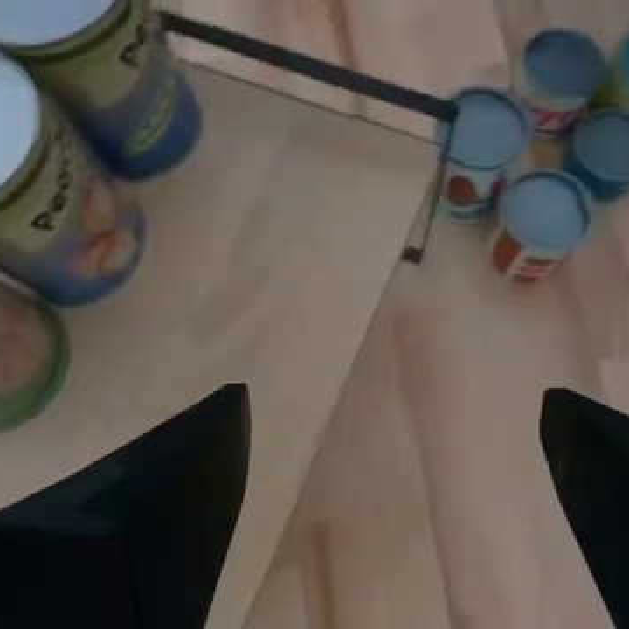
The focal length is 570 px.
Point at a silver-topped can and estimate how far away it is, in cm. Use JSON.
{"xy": [486, 133], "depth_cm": 38.1}
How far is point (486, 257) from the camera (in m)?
0.436
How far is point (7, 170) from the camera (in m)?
0.192
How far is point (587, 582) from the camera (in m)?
0.367
